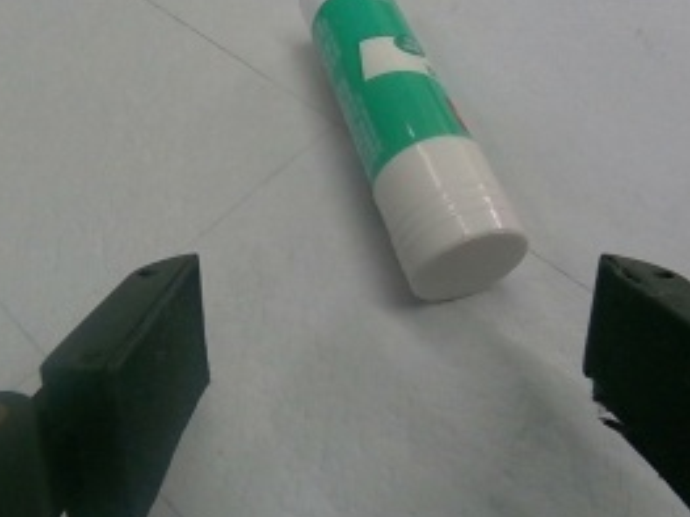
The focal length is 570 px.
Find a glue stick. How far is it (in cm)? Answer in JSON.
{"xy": [455, 232], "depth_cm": 10.9}
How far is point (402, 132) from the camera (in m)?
0.122
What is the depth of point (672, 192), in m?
0.142
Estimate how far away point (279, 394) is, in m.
0.119
